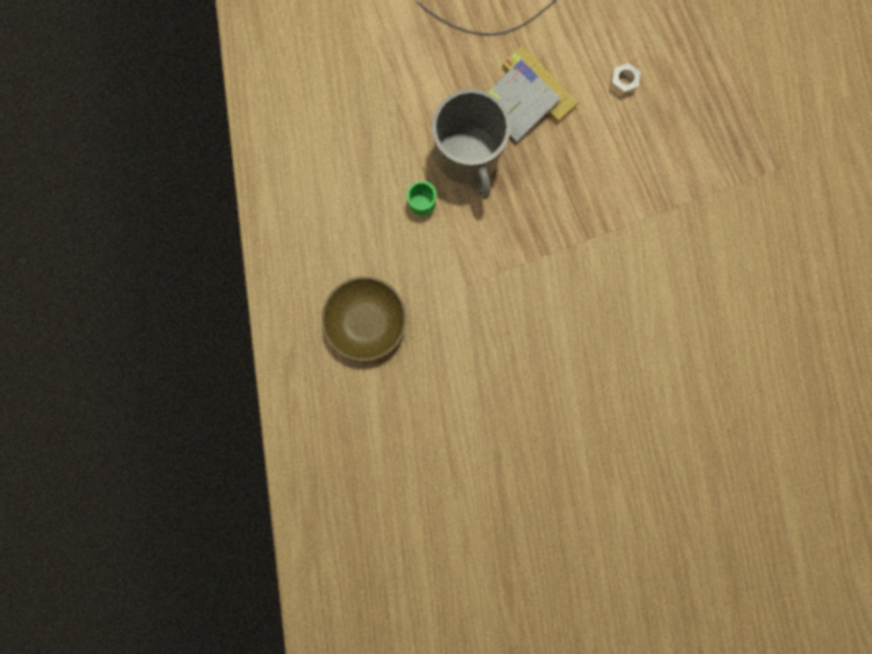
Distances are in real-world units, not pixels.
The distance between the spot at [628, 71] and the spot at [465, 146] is 9 inches.
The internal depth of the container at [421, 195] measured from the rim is 1 inch.
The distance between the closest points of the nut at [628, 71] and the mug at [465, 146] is 6 inches.
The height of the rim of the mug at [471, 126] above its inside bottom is 3 inches.
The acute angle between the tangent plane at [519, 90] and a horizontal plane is 12 deg.
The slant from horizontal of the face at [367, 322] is 0 deg.
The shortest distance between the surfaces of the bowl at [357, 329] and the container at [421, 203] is 4 inches.
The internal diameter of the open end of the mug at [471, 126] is 3 inches.
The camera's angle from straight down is 5 deg.
